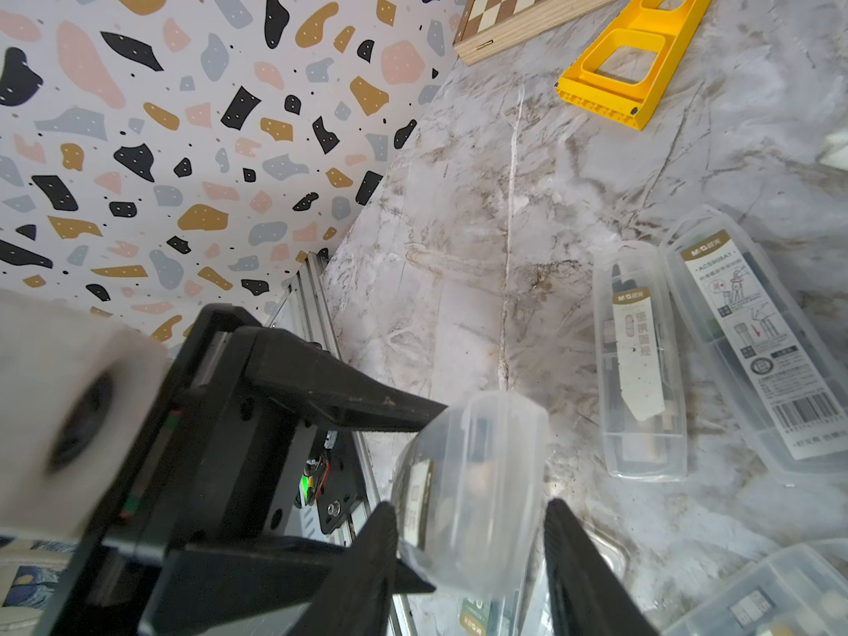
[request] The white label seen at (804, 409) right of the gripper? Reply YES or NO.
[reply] YES
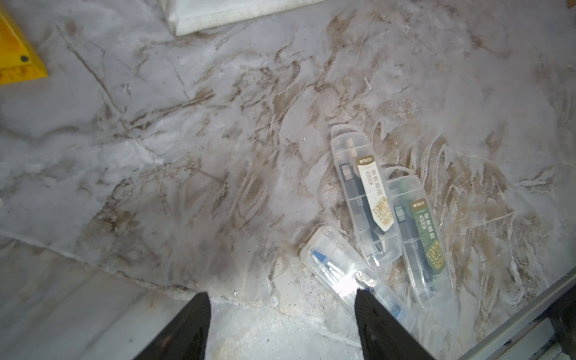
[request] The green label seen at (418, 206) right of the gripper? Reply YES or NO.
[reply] YES
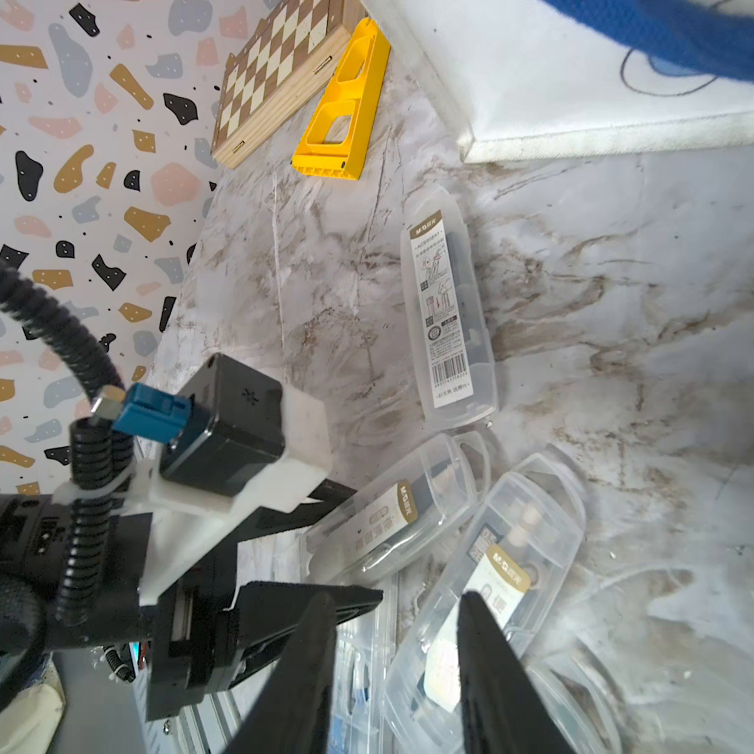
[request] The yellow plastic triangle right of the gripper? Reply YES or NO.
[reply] NO
